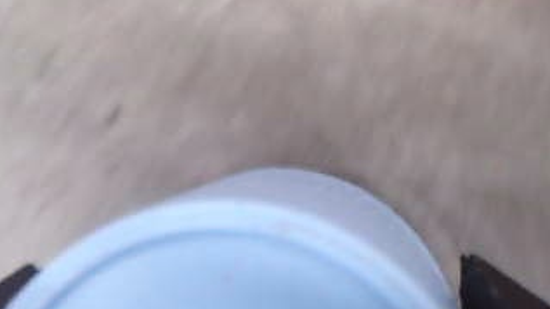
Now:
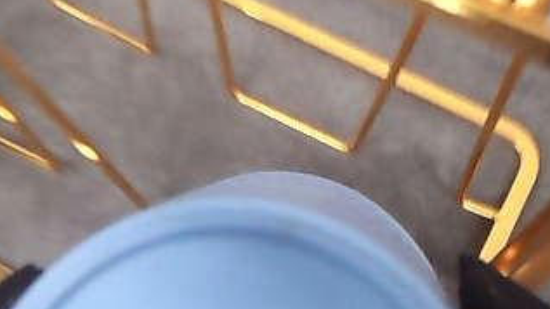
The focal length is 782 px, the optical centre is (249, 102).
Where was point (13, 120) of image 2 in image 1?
out of view
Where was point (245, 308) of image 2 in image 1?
moved
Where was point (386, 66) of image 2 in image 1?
out of view
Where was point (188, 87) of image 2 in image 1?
out of view
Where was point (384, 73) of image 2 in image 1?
out of view
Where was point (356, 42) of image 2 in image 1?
out of view
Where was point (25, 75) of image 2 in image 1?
out of view
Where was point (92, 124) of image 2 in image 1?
out of view
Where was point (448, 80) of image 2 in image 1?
out of view
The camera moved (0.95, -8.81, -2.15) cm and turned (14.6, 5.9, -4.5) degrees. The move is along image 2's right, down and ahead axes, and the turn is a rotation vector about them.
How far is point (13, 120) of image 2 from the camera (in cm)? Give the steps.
Same point in image 1: out of view, so can't triangulate
Depth ≈ 27.3 cm
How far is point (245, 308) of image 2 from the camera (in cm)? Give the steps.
Same point in image 1: it moved, so can't triangulate
Depth ≈ 8.2 cm
